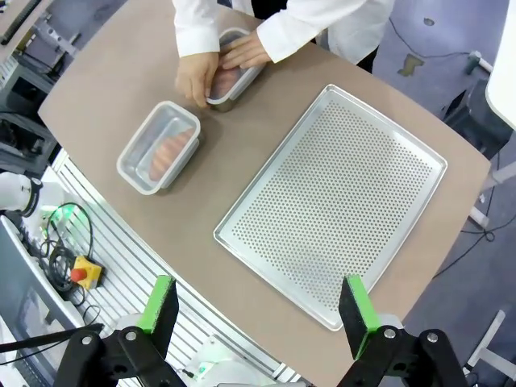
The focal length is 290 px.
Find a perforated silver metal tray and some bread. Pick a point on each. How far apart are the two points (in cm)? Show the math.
Perforated silver metal tray: pixel (328, 211), depth ~ 54.6 cm
Bread: pixel (171, 147), depth ~ 58.9 cm
Gap in the image plane ~ 34.3 cm
Depth gap = 58.9 - 54.6 = 4.3 cm
Total distance = sqrt(gap in the image plane**2 + depth gap**2) = sqrt(34.3**2 + 4.3**2) = 34.6 cm
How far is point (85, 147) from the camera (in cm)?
68.8
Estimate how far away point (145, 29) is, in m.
0.728
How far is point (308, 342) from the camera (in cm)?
50.8
